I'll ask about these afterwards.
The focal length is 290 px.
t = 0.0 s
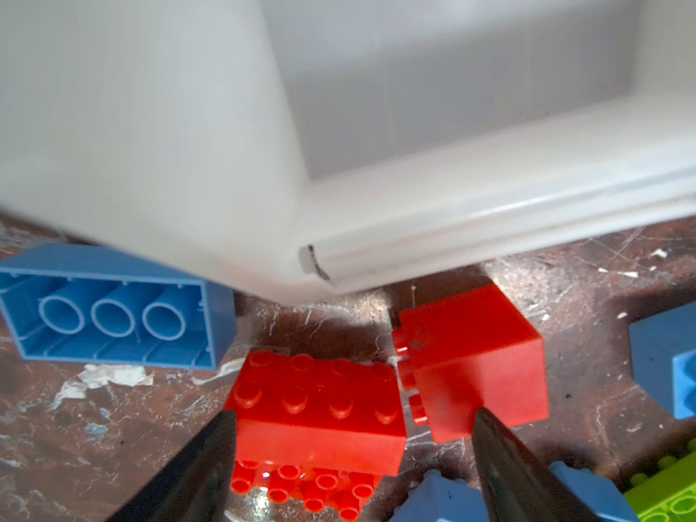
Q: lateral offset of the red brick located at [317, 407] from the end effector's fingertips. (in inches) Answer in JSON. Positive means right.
{"right_in": -0.5}

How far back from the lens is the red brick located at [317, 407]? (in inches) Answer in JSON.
{"answer_in": 4.1}

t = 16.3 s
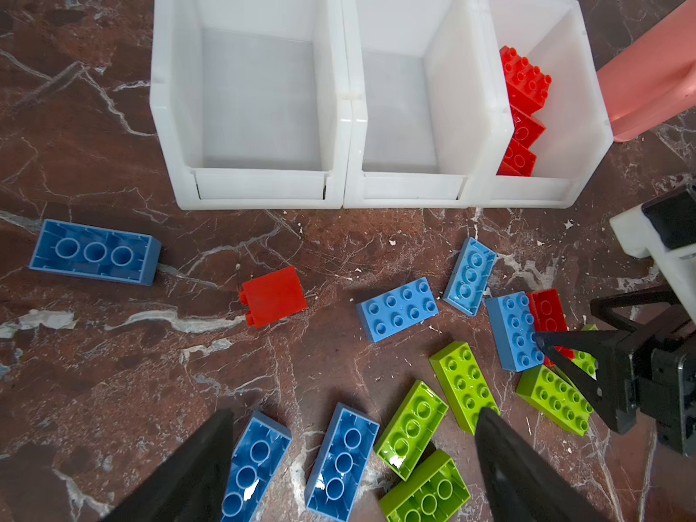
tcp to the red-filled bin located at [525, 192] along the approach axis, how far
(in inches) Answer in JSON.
{"answer_in": 8.3}

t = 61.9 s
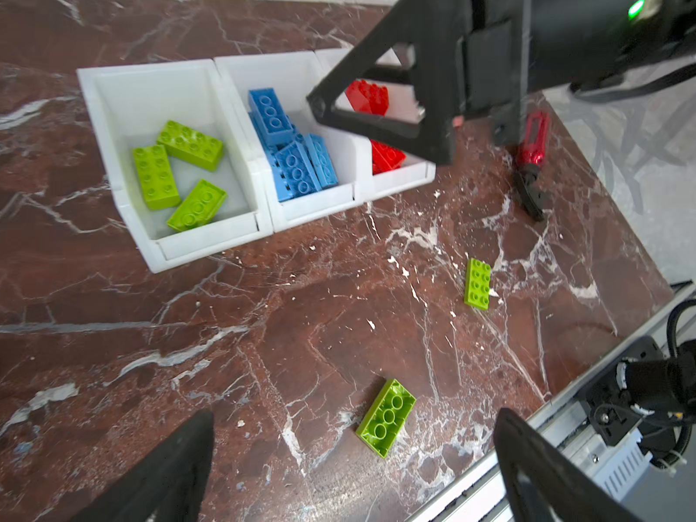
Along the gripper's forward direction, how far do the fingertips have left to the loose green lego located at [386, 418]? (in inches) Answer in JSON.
{"answer_in": 5.7}

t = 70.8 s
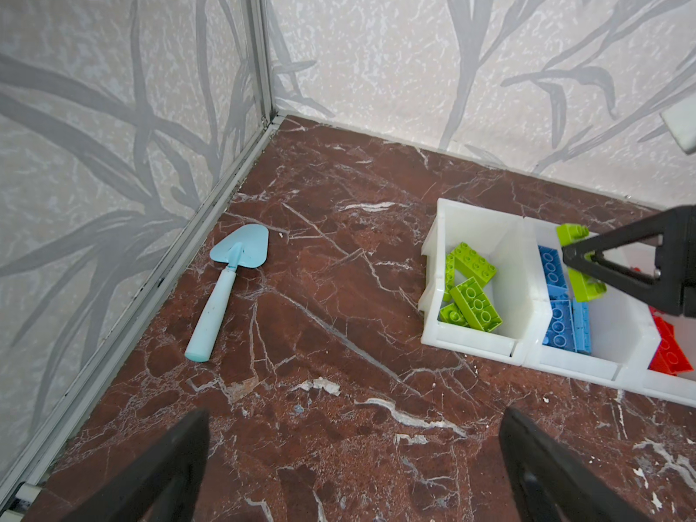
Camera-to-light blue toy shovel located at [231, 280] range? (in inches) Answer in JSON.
{"answer_in": 14.4}

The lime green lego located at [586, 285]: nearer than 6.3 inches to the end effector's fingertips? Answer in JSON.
{"answer": false}

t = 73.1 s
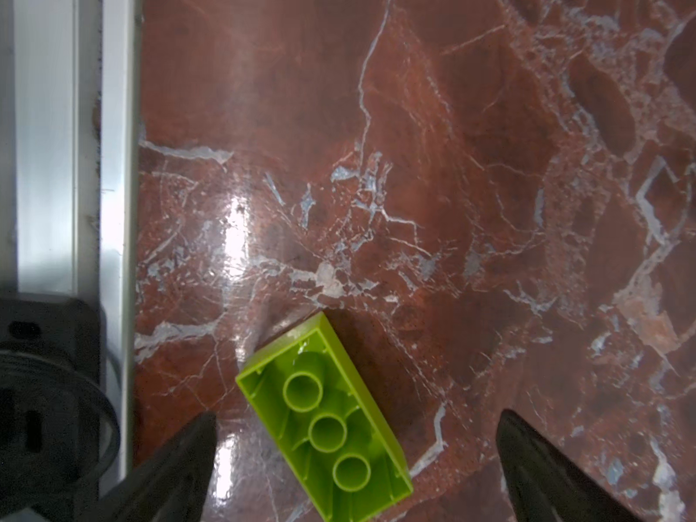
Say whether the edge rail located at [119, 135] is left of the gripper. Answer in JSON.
{"answer": true}

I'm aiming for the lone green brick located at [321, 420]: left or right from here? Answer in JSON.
{"answer": "left"}

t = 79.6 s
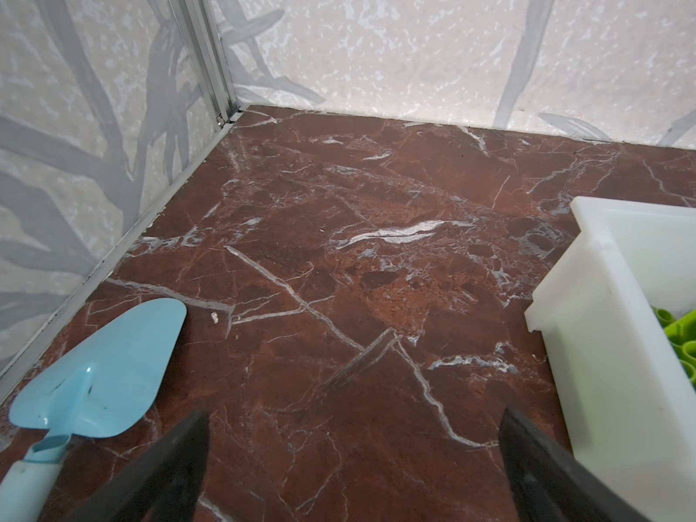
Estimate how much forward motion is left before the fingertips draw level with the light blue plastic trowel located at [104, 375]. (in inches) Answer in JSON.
{"answer_in": 2.1}

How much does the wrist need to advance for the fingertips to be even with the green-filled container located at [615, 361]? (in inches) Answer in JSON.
{"answer_in": 1.3}

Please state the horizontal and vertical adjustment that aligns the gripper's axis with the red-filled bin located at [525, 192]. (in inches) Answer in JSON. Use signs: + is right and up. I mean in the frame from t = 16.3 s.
{"right_in": 6.5, "up_in": 0.7}

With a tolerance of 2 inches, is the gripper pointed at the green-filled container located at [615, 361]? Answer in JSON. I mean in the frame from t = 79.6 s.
{"answer": false}

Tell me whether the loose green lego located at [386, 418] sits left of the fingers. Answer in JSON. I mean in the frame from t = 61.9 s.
{"answer": false}

